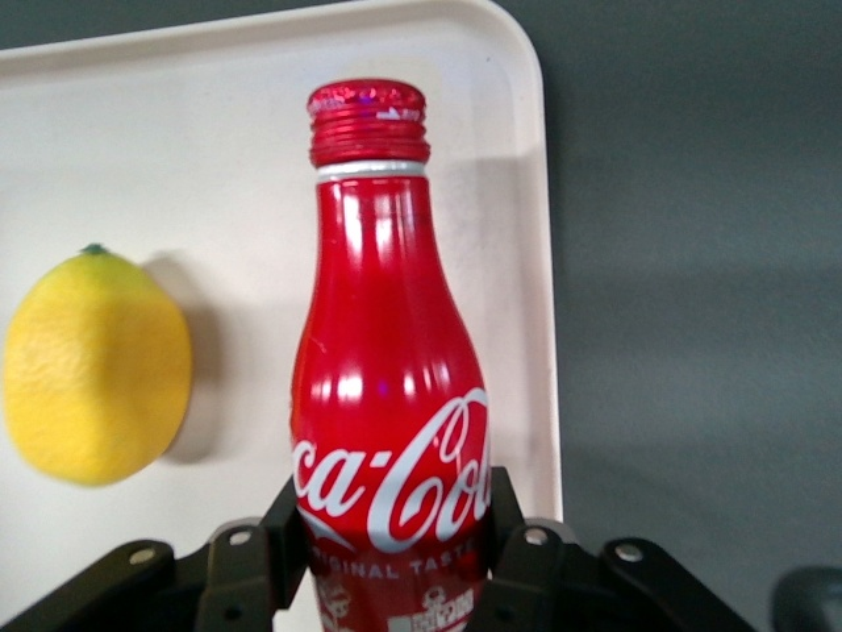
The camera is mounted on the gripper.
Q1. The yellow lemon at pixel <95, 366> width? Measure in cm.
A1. About 6.5 cm across.

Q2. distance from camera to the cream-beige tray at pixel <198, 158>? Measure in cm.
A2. 20.2 cm, roughly.

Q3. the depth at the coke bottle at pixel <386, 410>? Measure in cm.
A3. 10.1 cm.

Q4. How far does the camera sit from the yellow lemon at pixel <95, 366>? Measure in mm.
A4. 160 mm.

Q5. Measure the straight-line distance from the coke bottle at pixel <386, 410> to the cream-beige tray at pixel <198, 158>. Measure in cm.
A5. Roughly 15.4 cm in a straight line.

